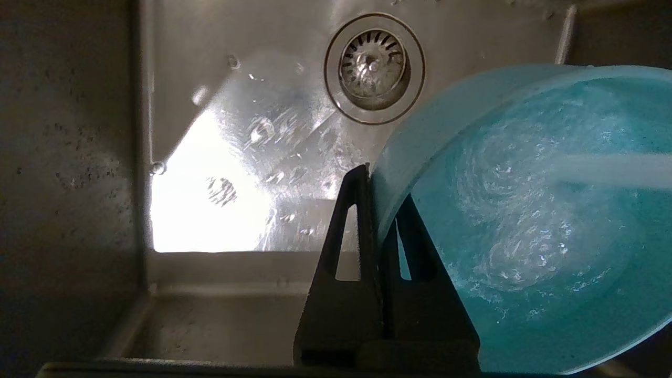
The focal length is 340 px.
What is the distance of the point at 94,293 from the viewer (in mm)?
261

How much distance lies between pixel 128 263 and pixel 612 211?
36.4cm

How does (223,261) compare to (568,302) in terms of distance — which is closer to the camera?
(568,302)

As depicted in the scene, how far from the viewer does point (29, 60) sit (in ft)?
0.610

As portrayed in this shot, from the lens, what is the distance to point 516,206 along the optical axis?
15.7 cm

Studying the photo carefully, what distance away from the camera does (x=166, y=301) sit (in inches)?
13.97

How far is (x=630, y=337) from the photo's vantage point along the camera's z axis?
0.129 meters

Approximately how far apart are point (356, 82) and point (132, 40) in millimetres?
217

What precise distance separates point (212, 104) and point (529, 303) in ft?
1.034

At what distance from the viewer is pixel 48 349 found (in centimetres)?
20.8

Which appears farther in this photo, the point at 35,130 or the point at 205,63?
the point at 205,63

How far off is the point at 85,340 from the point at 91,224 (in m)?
0.087

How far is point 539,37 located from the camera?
1.259 ft

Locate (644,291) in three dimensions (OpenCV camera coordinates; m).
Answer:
(0.123, 0.039, 0.133)

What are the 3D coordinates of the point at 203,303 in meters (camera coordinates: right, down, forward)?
(-0.141, 0.117, 0.358)

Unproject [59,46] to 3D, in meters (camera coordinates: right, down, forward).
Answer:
(-0.173, -0.092, 0.210)

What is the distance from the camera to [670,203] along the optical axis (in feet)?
0.426

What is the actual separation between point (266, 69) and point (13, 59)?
20.3 cm

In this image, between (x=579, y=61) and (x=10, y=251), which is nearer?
(x=10, y=251)

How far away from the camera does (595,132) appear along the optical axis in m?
0.131

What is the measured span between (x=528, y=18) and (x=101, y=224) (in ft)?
1.563
